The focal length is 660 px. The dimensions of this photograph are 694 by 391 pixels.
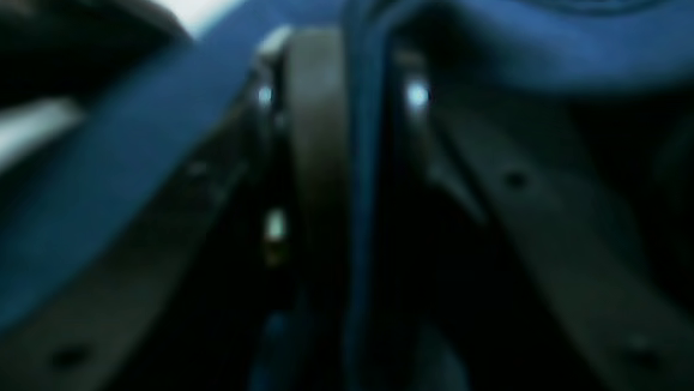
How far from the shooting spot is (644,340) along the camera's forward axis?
60 mm

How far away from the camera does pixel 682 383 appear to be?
0.055m

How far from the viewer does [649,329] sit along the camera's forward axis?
61 mm

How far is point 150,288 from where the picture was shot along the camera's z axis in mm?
67

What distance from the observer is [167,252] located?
72mm
